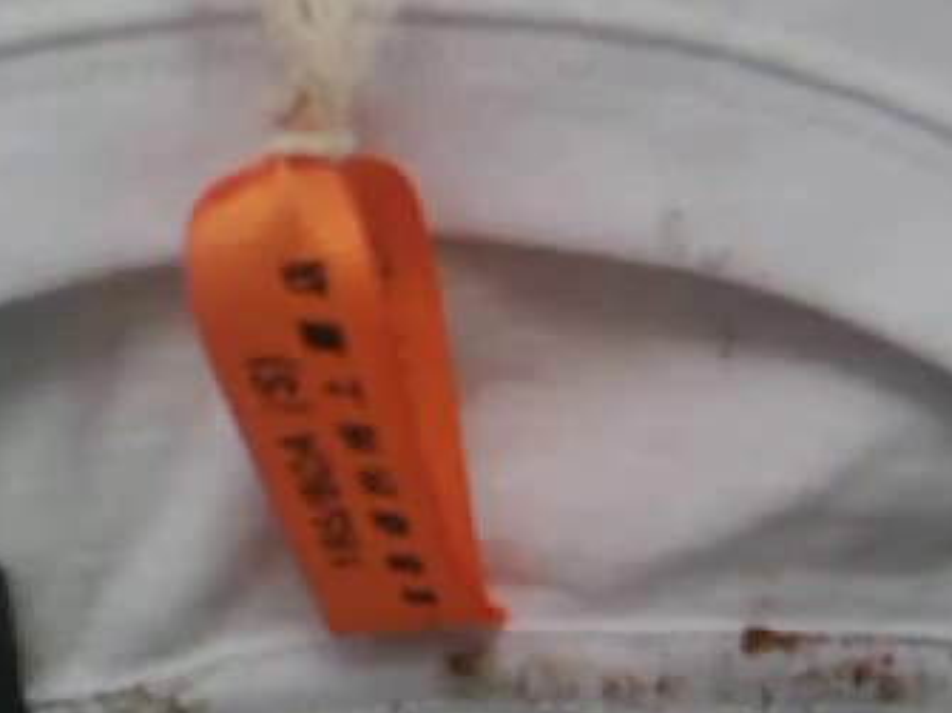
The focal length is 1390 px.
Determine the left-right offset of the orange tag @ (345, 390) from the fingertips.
About 1.7 centimetres to the left.

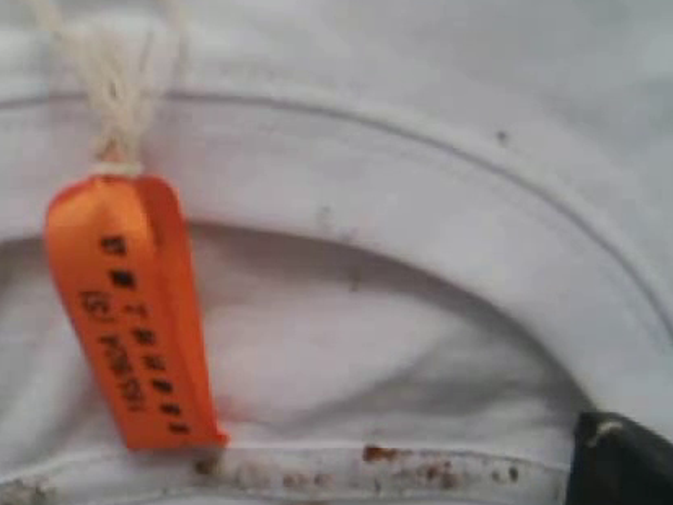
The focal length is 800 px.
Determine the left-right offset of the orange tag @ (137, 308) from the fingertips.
About 1.6 centimetres to the left.

